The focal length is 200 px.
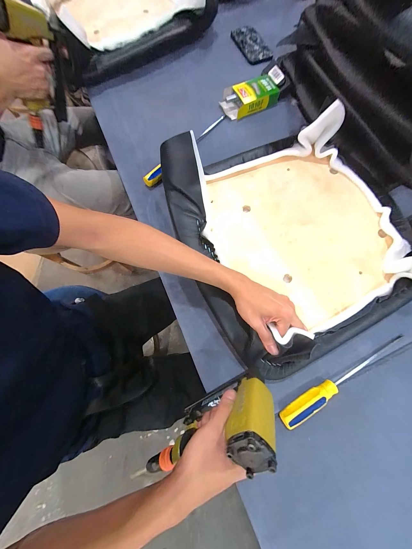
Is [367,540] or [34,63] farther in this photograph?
[34,63]

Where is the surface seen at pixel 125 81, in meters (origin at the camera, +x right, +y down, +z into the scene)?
(-0.249, -0.597, 0.605)

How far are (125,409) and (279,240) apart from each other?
0.487 meters

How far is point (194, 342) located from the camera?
40.4 centimetres

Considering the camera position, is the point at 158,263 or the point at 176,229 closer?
the point at 158,263

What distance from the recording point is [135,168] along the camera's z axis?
0.491m

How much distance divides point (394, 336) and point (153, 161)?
27.22 inches

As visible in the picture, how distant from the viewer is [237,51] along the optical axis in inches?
25.18

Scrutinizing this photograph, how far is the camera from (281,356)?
0.322 meters

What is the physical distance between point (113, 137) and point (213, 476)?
74.6 cm

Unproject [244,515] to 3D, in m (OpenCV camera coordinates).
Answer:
(0.189, 1.184, 0.959)

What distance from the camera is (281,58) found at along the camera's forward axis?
1.825 ft

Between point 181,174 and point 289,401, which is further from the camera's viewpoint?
point 181,174

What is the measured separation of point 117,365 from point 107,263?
771mm

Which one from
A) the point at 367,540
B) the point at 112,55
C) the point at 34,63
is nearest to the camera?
the point at 367,540

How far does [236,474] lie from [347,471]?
256 millimetres

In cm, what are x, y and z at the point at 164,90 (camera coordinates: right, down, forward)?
(-12.4, -55.4, 58.9)

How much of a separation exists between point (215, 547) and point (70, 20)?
6.633ft

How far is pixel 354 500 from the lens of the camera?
32.5 cm

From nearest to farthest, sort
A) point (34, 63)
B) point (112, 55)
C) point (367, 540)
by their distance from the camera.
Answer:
point (367, 540) → point (34, 63) → point (112, 55)

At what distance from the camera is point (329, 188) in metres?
0.439

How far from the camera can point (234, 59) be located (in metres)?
0.636

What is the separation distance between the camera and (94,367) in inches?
15.77
